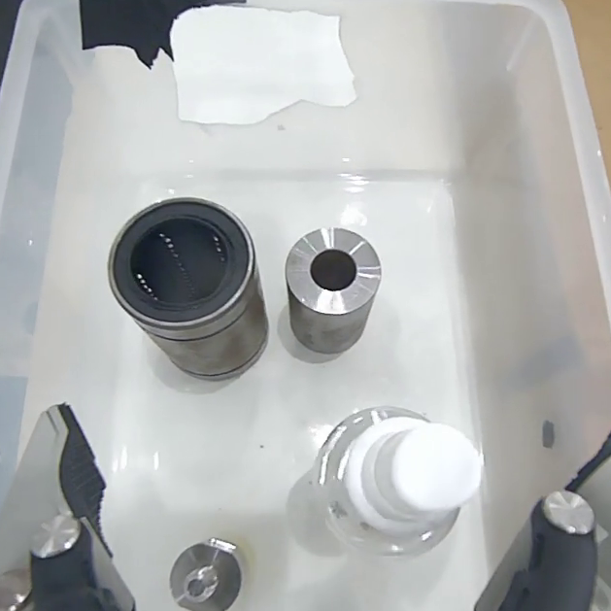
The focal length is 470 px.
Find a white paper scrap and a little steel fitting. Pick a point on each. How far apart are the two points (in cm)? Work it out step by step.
White paper scrap: at (259, 65), depth: about 19.0 cm
Little steel fitting: at (203, 575), depth: about 15.8 cm
Difference in the image plane: about 19.9 cm
Depth difference = 19.0 - 15.8 = 3.2 cm
Distance = sqrt(difference in the image plane^2 + depth difference^2) = sqrt(19.9^2 + 3.2^2) = 20.2 cm
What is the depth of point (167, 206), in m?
0.170
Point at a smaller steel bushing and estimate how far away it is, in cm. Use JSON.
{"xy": [332, 289], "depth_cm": 19.7}
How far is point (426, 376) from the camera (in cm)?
22.8
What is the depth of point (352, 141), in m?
0.232
